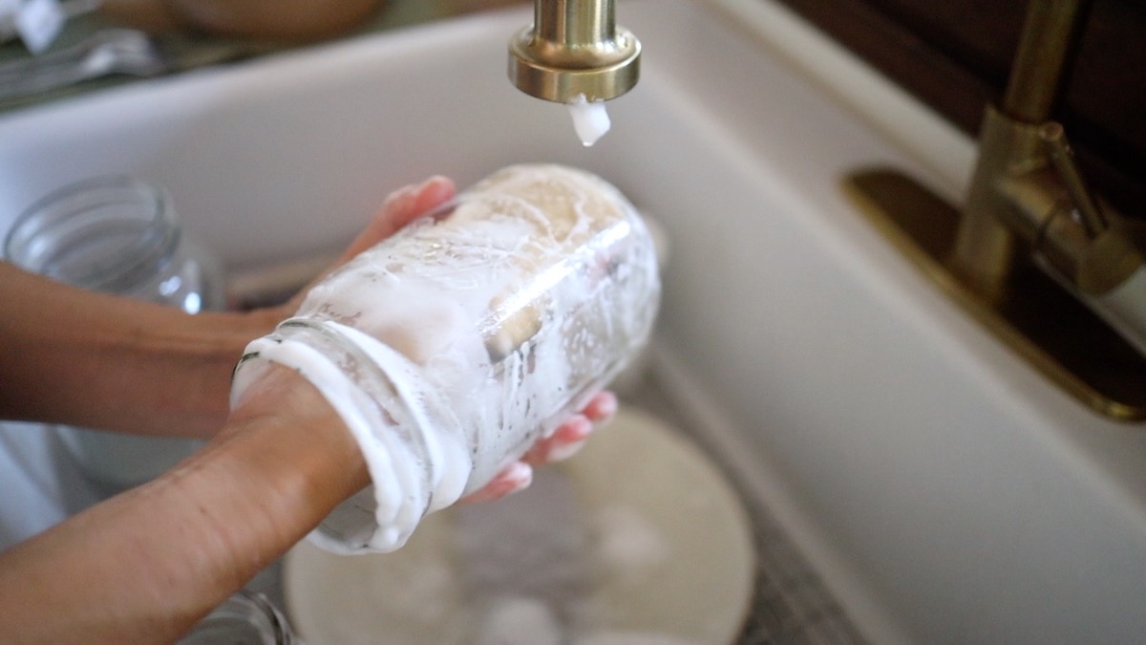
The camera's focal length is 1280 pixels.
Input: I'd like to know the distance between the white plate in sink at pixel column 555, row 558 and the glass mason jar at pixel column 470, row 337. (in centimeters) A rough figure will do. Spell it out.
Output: twenty-eight centimetres
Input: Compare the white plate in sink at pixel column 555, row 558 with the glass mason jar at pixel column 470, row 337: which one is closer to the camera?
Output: the glass mason jar
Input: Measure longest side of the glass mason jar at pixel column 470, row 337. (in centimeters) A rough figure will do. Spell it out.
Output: eighteen centimetres
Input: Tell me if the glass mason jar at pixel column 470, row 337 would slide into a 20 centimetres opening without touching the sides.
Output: yes
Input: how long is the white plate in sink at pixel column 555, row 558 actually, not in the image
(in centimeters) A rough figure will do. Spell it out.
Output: twenty-six centimetres
